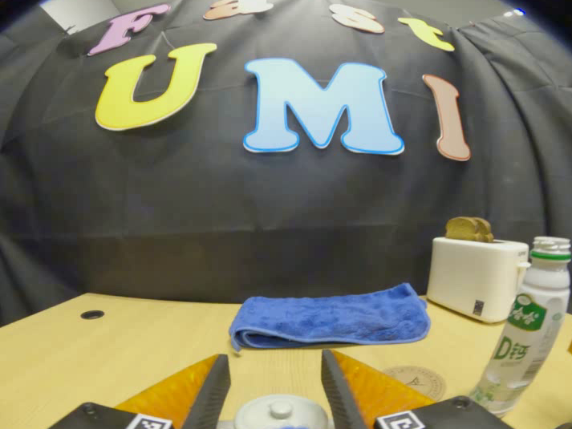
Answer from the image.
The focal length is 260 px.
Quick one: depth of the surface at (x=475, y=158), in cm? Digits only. 58.6
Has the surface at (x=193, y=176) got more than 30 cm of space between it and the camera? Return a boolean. True
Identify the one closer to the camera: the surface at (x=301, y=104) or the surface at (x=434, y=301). surface at (x=434, y=301)
